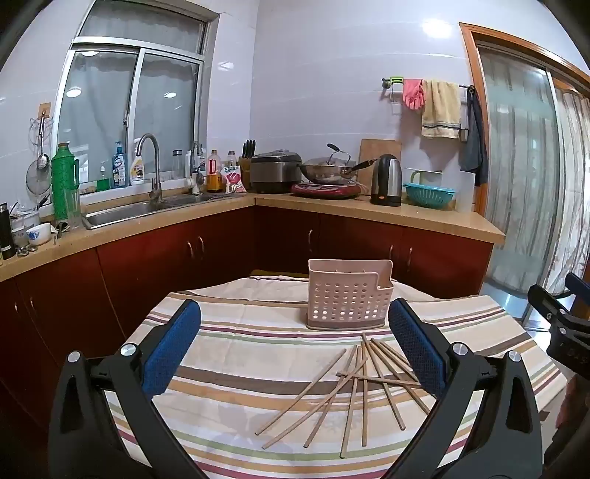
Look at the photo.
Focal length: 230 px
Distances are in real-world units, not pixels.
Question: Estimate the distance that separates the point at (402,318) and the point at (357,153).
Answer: approximately 140.2 cm

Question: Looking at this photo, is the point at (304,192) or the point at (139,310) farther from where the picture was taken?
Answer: the point at (304,192)

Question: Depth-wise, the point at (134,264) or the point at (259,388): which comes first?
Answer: the point at (259,388)

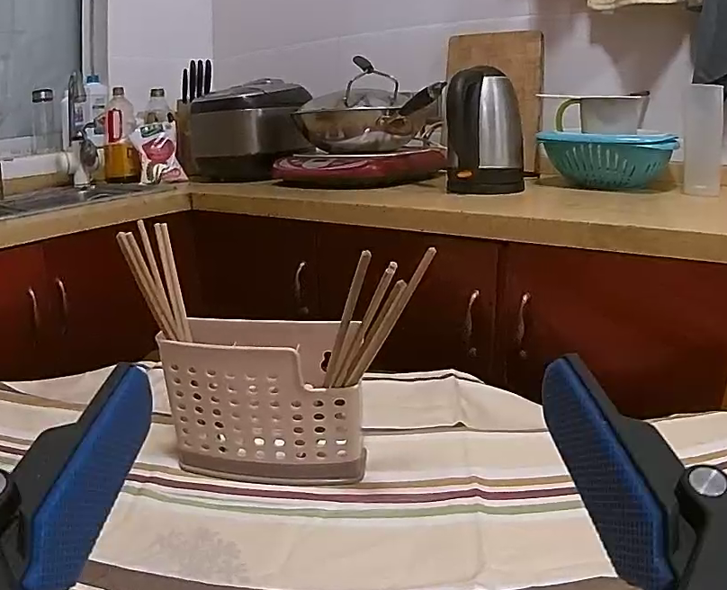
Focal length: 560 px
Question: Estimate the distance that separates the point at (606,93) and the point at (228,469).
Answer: approximately 111.8 cm

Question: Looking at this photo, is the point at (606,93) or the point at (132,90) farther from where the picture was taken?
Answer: the point at (132,90)

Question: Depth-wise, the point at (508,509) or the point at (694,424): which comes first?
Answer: the point at (508,509)

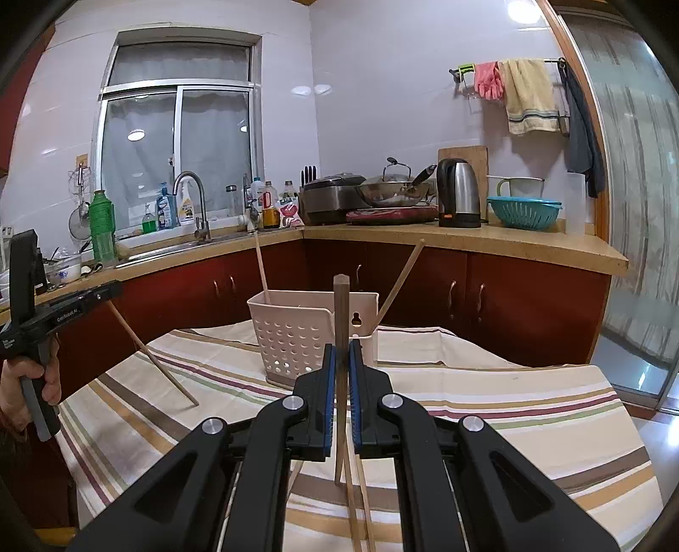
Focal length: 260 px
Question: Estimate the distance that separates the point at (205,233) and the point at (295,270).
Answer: approximately 53.9 cm

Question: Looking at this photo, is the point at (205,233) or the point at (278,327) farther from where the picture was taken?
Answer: the point at (205,233)

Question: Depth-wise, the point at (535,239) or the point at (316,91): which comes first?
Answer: the point at (535,239)

